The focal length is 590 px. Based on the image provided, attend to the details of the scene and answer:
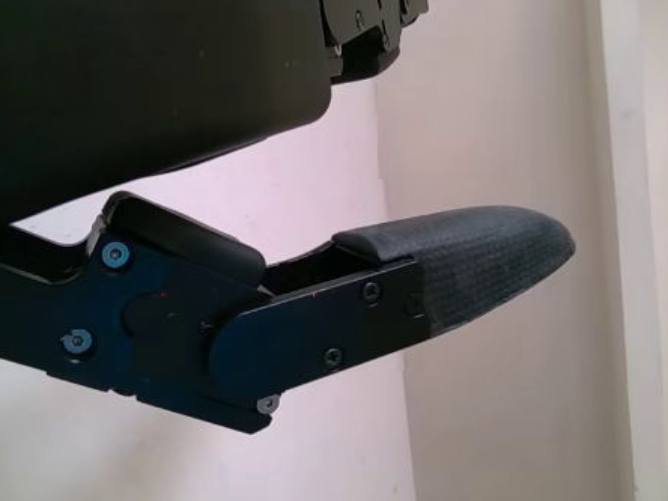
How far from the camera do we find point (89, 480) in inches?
9.32

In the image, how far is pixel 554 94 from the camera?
599mm

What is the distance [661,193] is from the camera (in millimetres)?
648

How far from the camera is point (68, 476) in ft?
0.74

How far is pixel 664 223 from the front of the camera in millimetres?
653

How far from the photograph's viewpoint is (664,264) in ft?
2.17
